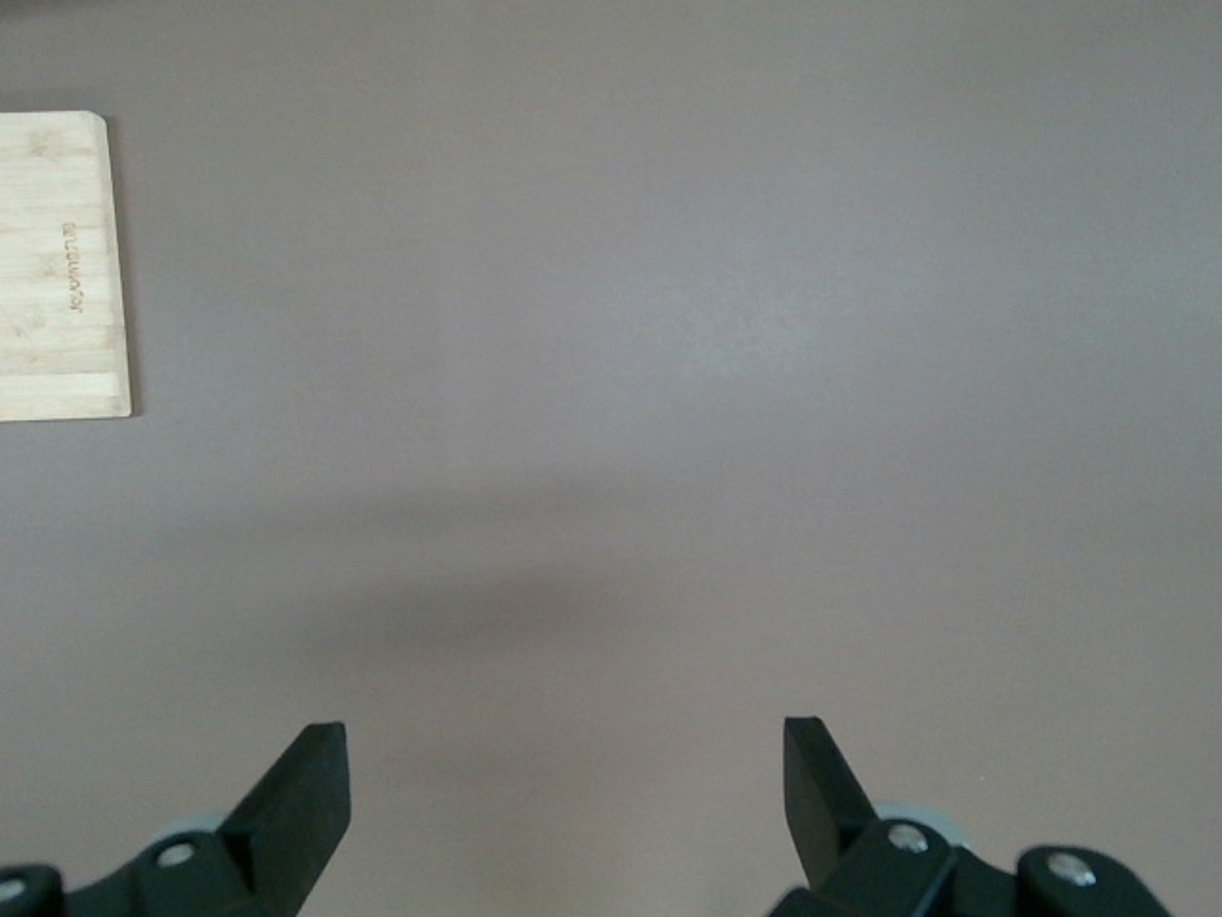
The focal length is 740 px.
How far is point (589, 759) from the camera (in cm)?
63.4
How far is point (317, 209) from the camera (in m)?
0.594
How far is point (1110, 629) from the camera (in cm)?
61.9
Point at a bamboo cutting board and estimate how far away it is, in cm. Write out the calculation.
Location: (62, 295)
Edges: (56, 114), (66, 417)
Size in pixels = √((66 - 56)² + (417 - 114)²) = 303 px
Physical size ≈ 24.0 cm
Depth = focal length · physical size / size in pixels = 740 · 24.0 / 303 = 58.6 cm
